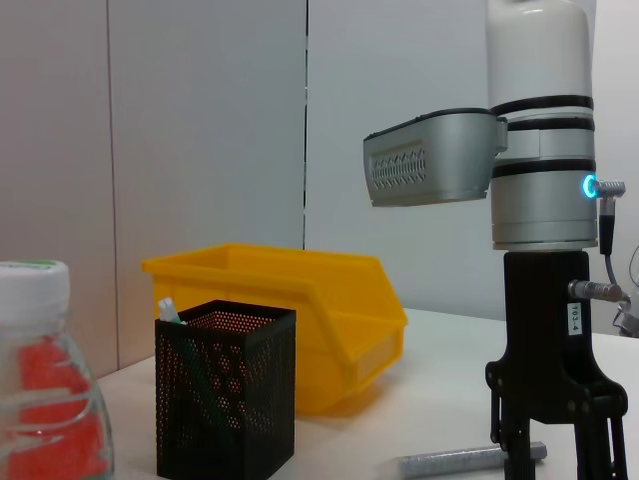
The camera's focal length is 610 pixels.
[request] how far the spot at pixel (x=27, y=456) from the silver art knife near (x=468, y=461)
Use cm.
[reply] 31.0 centimetres.
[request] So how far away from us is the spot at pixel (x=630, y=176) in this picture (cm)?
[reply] 184.8 centimetres.
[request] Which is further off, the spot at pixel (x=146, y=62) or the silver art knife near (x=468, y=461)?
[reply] The spot at pixel (x=146, y=62).
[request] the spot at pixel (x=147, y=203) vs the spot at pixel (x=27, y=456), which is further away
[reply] The spot at pixel (x=147, y=203).
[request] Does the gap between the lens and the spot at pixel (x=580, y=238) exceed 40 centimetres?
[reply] No.
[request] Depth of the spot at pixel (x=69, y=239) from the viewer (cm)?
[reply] 55.4 centimetres.
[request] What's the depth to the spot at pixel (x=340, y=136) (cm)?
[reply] 91.0 centimetres.
